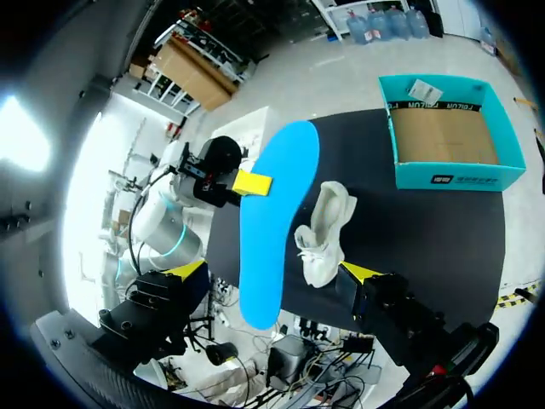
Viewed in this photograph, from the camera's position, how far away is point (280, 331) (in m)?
1.242

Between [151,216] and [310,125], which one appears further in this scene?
[151,216]

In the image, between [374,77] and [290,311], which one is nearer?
[290,311]

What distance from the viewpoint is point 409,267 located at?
0.339 m

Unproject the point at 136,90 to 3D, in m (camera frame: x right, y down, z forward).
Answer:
(-3.556, -2.856, 2.986)

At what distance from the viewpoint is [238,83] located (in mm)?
3016

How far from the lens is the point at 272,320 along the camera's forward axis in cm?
15.9

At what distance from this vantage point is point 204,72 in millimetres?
2473

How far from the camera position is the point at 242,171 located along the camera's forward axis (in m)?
0.200

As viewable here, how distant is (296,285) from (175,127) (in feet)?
16.461

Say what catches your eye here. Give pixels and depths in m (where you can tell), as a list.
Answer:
- shoe (325, 226)
- insole (272, 222): 0.182 m

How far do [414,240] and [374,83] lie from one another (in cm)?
170.1

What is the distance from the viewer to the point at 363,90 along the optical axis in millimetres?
1370

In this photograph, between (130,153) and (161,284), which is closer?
(161,284)

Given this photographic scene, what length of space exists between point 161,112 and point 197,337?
16.555 feet

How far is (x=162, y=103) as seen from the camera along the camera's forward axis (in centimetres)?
357.9

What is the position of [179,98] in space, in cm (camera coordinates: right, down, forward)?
(-235.5, -255.2, 352.1)

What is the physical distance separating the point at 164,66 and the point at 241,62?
150.6cm
